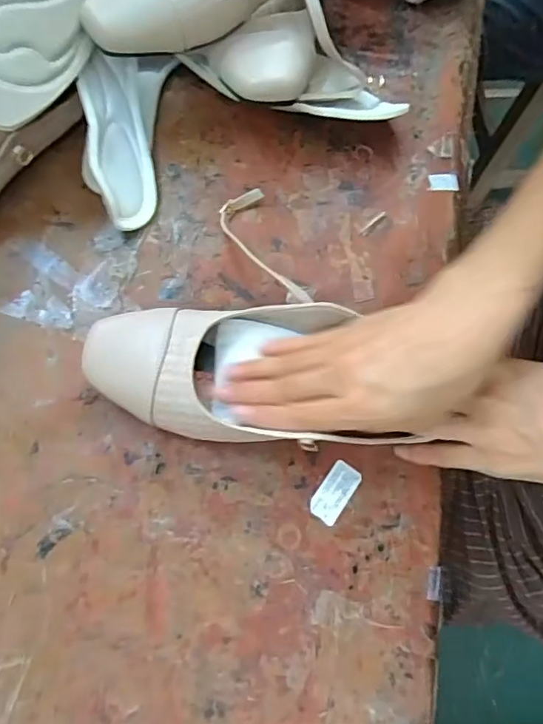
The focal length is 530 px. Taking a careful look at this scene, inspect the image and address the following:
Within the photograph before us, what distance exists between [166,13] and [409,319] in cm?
28.1

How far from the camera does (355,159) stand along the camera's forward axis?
441 mm

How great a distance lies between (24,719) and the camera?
1.062 ft

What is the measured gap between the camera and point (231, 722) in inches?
12.88

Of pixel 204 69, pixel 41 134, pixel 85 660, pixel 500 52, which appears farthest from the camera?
pixel 500 52

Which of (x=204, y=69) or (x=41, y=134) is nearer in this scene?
(x=41, y=134)

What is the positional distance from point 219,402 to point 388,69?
13.89 inches

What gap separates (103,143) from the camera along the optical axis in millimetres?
399

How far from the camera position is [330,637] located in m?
0.341

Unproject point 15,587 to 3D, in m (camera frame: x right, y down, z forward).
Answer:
(-0.162, 0.141, 0.344)

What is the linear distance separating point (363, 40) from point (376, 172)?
0.491 feet

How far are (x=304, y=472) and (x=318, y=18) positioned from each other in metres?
0.336

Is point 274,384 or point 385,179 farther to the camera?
point 385,179

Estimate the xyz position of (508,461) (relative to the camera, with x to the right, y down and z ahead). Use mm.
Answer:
(139, 57, 315)

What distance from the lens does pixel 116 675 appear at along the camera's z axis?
33.2 cm

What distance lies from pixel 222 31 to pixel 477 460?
0.359 metres

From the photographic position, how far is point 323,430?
32.0cm

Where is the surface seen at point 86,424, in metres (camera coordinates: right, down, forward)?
(-0.129, 0.042, 0.373)

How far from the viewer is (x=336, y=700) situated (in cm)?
33.3

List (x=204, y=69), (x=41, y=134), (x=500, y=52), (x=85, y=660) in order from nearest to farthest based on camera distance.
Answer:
(x=85, y=660) → (x=41, y=134) → (x=204, y=69) → (x=500, y=52)

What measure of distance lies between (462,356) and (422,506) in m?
0.126

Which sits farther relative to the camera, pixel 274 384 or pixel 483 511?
pixel 483 511

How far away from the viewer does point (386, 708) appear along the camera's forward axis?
331 millimetres
